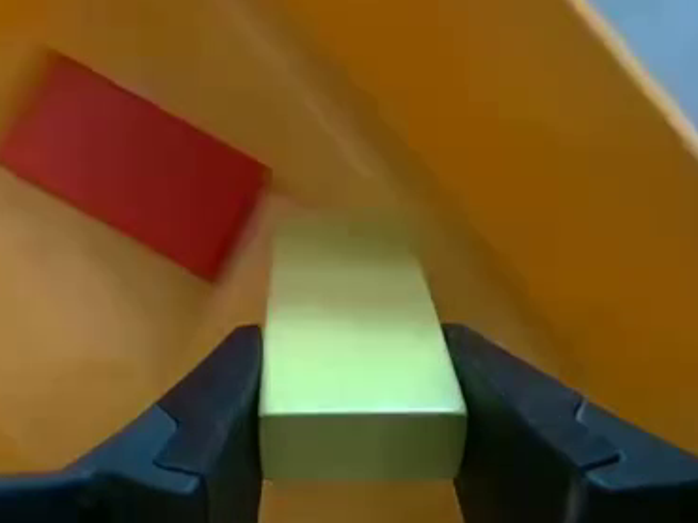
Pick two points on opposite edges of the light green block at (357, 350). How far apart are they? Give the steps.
Physical size: about 2.8 cm
Opposite edges: (263, 348), (448, 352)
Size in the image = sqrt((448 - 263)^2 + (352 - 348)^2) = 185 px
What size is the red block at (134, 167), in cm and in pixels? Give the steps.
Physical size: about 5.8 cm
Opposite edges: (27, 108), (242, 226)
Size in the image = sqrt((242 - 27)^2 + (226 - 108)^2) = 245 px
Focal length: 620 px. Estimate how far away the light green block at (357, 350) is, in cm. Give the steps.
Depth = focal length * physical size / size in the image = 620 * 2.8 / 185 = 9.4 cm
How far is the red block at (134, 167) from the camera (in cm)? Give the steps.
Depth = focal length * physical size / size in the image = 620 * 5.8 / 245 = 14.7 cm
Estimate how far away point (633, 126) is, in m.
0.10
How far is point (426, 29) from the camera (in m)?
0.12
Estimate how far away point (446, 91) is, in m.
0.13
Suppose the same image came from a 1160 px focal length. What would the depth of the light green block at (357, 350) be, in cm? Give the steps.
Depth = focal length * physical size / size in the image = 1160 * 2.8 / 185 = 17.6 cm
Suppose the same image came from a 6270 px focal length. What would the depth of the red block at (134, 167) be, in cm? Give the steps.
Depth = focal length * physical size / size in the image = 6270 * 5.8 / 245 = 148.4 cm
